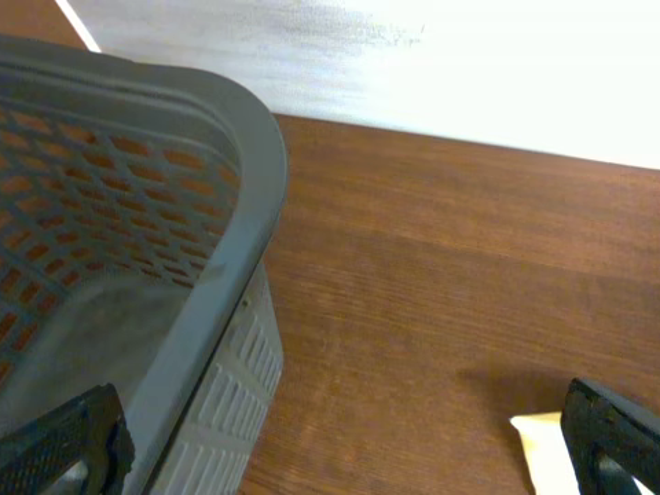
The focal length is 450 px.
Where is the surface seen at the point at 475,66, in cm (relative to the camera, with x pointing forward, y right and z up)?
(45.6, 15.0, 18.7)

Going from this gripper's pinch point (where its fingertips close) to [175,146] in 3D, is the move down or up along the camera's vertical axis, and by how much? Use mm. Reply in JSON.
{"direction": "up", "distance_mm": 89}

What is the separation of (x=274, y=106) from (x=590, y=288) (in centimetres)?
43.9

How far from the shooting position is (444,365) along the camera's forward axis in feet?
1.360

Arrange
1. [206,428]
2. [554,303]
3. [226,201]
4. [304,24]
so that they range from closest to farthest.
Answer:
1. [206,428]
2. [226,201]
3. [554,303]
4. [304,24]

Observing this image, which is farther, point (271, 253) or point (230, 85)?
point (271, 253)

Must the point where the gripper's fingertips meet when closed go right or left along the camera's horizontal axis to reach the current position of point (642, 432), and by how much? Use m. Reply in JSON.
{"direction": "right", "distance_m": 0.049}

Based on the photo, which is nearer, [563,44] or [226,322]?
[226,322]

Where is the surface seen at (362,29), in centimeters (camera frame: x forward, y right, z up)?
(46.1, 3.4, 22.6)

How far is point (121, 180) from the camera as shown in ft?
1.000

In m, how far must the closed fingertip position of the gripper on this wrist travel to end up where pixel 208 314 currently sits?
0.073

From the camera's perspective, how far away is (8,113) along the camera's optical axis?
28.5cm

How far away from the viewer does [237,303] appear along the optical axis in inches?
6.29

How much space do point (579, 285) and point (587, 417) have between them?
40.7 cm

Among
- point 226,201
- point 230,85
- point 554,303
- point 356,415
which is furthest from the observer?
point 554,303

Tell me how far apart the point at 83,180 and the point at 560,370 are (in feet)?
1.402

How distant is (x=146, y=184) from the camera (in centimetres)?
29.5

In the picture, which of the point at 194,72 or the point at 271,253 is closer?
the point at 194,72

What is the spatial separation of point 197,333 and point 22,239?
331 millimetres

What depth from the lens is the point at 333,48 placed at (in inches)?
19.40

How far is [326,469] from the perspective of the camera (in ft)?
1.255

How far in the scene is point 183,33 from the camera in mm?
544

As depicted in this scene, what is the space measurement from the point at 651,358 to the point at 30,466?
47.6 centimetres

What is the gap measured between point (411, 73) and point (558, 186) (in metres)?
0.209

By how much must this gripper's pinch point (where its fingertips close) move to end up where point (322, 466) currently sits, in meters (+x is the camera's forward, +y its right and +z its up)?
(0.288, -0.009, -0.155)

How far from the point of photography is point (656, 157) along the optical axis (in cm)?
48.0

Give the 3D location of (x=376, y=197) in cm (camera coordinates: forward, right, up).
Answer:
(51.7, 5.3, 5.8)
